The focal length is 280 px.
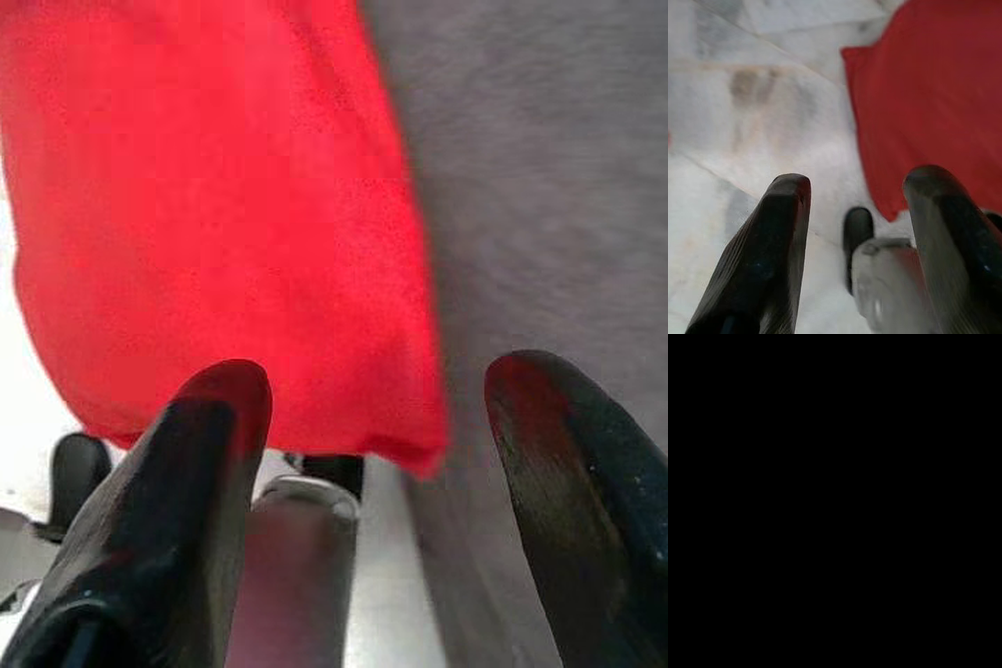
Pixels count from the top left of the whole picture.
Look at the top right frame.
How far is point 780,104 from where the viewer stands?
639 millimetres

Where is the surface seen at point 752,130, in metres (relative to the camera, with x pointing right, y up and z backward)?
(-0.186, 0.082, -0.638)

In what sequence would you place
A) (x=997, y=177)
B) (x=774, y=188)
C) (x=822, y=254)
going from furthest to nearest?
(x=822, y=254), (x=997, y=177), (x=774, y=188)

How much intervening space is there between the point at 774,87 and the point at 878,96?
265mm

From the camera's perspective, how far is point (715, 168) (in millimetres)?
637

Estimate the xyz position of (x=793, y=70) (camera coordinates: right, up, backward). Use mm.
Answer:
(-96, 219, -640)

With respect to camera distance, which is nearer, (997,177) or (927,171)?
(927,171)

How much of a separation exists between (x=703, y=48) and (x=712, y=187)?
317mm

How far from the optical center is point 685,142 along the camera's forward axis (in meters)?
0.639

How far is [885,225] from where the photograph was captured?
62.7 cm

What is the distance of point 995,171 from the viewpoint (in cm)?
34.1

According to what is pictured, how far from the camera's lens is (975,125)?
0.352 metres

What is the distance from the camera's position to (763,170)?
2.084 ft

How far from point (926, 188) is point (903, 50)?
40.2 cm

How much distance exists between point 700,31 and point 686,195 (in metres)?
0.375

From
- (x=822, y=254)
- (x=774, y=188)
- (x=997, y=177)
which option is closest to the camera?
(x=774, y=188)

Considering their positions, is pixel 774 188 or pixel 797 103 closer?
pixel 774 188

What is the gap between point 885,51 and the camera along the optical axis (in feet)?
1.549

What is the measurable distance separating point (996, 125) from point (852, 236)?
36.2cm

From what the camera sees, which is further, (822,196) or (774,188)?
(822,196)

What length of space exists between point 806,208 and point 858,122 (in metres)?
0.510

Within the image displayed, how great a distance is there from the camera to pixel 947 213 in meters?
0.069

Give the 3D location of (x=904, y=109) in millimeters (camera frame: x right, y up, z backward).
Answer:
(109, 90, -438)
